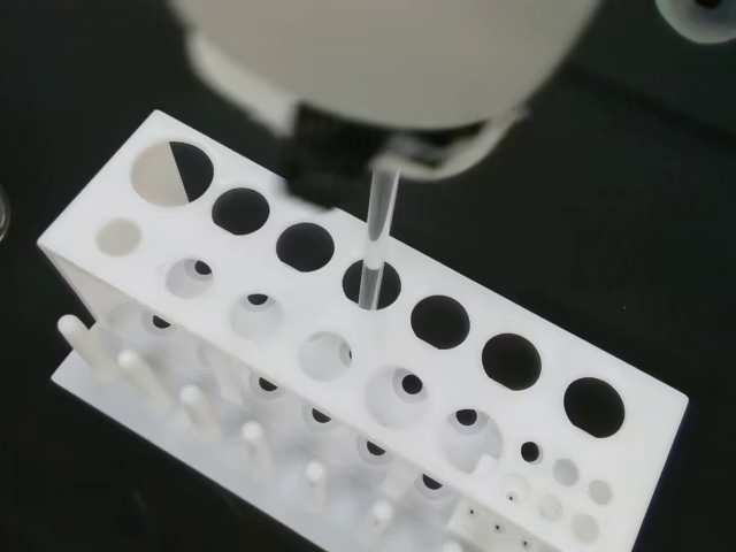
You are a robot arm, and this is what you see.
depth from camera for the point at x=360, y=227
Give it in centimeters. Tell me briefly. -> Seen from the camera, the point at x=360, y=227 lies at a depth of 26.8 centimeters.
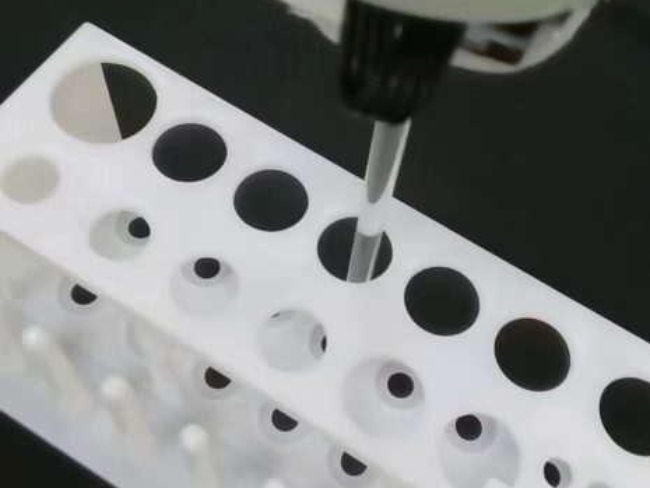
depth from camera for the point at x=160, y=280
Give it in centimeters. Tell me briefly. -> Seen from the camera, the point at x=160, y=280 lies at a depth of 23.8 centimeters.
